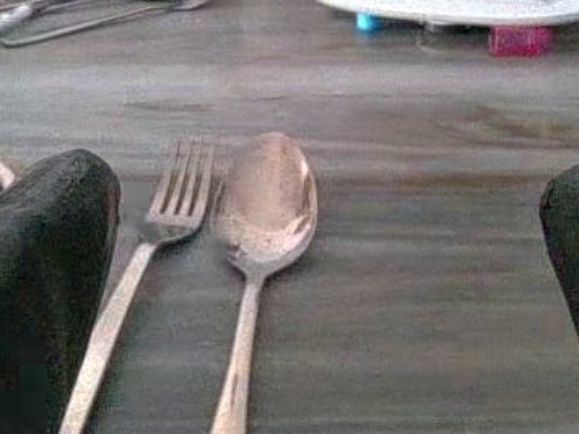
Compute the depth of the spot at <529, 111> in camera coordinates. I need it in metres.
About 0.341 metres.
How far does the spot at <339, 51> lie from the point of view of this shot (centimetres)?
About 41.0 centimetres.
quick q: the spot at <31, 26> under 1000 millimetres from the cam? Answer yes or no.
Yes.
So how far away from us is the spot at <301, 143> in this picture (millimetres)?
About 311 millimetres.
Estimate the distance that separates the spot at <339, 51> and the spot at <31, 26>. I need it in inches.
About 8.7 inches.
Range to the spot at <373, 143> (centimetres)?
About 31.2 centimetres.
